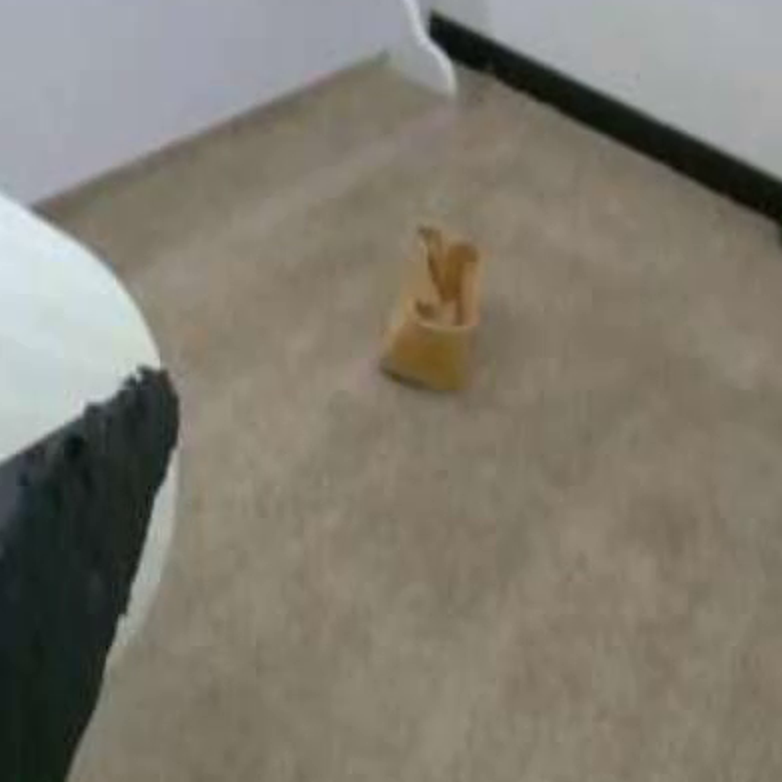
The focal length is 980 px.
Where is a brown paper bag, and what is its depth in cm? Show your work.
Position in the image: (439, 309)
Opposite edges: (398, 299), (478, 318)
Apparent size = sqrt((478 - 398)**2 + (318 - 299)**2) = 82 px
True size ~ 8.9 cm
Depth = focal length * true size / apparent size = 980 * 8.9 / 82 = 106.4 cm
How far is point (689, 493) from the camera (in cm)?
101.4
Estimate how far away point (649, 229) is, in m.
1.394
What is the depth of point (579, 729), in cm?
79.1
